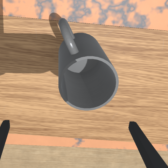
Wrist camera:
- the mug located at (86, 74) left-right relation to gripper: Right
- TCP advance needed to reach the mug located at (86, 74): 0.198 metres
